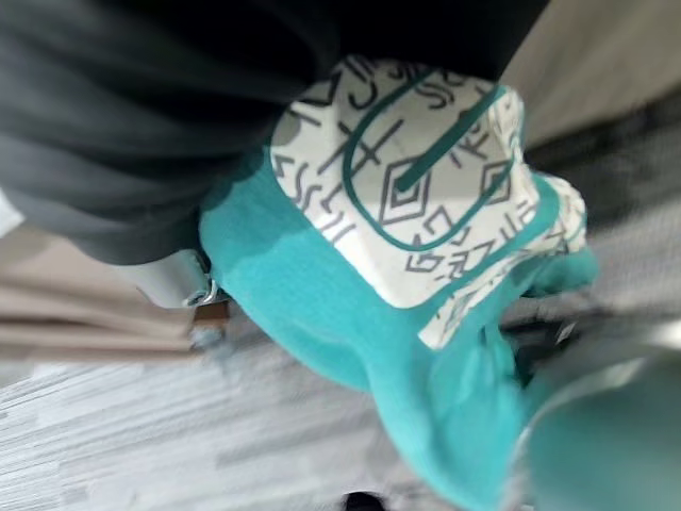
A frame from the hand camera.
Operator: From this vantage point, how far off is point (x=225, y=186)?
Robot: Roughly 8.6 centimetres from the viewpoint.
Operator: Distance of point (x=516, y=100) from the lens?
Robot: About 8.1 centimetres from the camera.
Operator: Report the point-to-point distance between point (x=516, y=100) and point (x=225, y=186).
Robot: About 7.8 centimetres apart.
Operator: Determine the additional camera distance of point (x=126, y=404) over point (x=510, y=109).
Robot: 83.6 centimetres.
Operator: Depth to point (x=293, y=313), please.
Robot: I'd say 9.4 centimetres.
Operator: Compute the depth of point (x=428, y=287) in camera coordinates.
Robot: Depth: 9.1 centimetres.
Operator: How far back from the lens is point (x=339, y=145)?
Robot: The depth is 7.8 centimetres.
